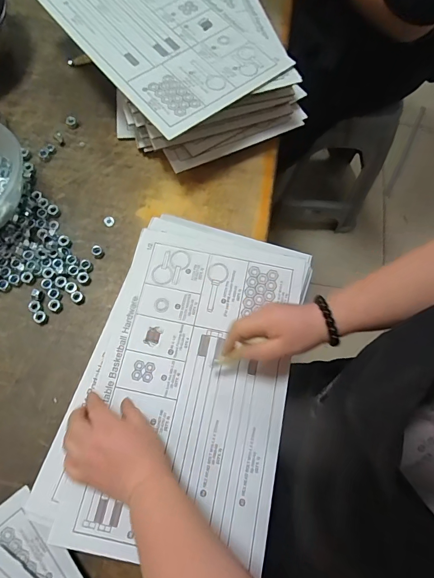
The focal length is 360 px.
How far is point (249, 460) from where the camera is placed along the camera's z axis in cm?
39.5

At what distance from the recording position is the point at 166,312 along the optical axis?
451 mm

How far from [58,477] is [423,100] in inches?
73.88

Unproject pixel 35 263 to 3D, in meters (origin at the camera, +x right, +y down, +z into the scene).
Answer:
(-0.254, -0.033, 0.489)

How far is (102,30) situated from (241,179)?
294 mm

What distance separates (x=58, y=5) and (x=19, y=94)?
149 millimetres

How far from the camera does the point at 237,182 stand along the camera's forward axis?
0.571 meters

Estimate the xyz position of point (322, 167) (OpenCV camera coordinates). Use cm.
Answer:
(41.3, -47.4, 145.3)

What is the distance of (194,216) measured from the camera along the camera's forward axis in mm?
545

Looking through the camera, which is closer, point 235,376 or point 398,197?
point 235,376

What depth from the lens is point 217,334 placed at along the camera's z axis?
1.456 feet

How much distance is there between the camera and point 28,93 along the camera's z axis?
24.20 inches

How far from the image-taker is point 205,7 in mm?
565

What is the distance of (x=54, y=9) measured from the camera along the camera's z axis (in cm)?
54.5

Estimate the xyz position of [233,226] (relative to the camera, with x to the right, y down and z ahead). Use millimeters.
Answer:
(23, -92, 547)

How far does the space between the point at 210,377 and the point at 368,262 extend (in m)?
1.082

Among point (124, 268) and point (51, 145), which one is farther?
point (51, 145)

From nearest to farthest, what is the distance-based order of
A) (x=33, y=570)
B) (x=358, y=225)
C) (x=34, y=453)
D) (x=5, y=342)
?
(x=33, y=570) → (x=34, y=453) → (x=5, y=342) → (x=358, y=225)

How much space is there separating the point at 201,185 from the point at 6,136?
275mm

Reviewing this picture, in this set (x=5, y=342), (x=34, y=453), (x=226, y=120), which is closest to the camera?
(x=34, y=453)

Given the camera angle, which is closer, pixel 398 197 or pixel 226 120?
pixel 226 120

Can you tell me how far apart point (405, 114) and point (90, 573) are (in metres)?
1.912

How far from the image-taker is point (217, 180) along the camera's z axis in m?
0.572
